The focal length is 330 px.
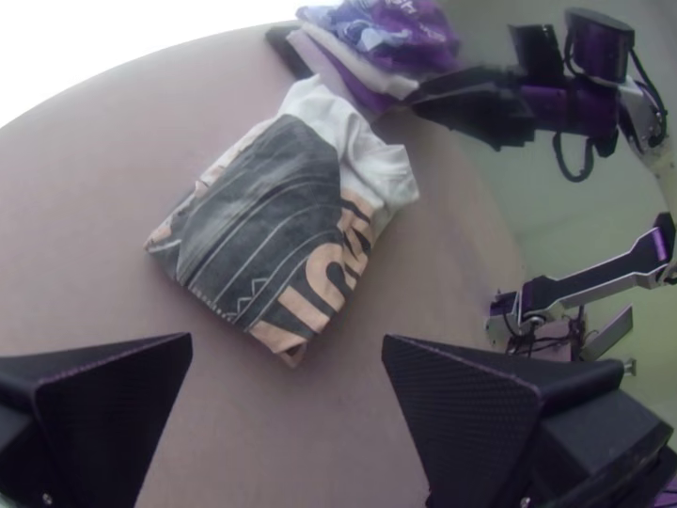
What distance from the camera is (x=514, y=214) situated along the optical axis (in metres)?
1.53

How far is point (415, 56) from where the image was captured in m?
0.41

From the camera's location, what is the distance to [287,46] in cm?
41.1

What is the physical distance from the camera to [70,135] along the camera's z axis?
8.83 inches

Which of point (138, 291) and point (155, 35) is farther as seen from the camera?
point (155, 35)

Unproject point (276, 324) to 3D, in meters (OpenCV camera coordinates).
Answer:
(-0.046, 0.053, 0.239)

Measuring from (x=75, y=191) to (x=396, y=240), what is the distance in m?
0.40

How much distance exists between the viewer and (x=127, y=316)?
228mm

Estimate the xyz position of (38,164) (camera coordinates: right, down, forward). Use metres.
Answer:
(-0.278, -0.090, 0.199)

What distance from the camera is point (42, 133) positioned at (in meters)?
0.20

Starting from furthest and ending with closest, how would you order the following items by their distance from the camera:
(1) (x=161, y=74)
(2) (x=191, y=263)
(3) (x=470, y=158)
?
(3) (x=470, y=158) > (1) (x=161, y=74) > (2) (x=191, y=263)

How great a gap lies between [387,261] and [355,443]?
235 millimetres

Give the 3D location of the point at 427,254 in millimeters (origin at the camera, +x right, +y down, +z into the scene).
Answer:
(138, 0, 491)

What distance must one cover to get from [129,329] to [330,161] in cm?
23.6

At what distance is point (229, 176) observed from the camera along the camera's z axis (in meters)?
0.26

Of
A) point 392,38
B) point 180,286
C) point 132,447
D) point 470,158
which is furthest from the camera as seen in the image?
point 470,158

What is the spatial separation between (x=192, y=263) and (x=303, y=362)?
0.16 m

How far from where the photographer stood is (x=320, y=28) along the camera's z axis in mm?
383

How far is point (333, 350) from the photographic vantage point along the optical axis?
1.128 ft

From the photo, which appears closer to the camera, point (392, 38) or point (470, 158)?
point (392, 38)

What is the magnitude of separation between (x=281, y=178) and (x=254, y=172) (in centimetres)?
2.5

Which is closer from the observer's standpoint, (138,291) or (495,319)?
(138,291)

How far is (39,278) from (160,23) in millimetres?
376
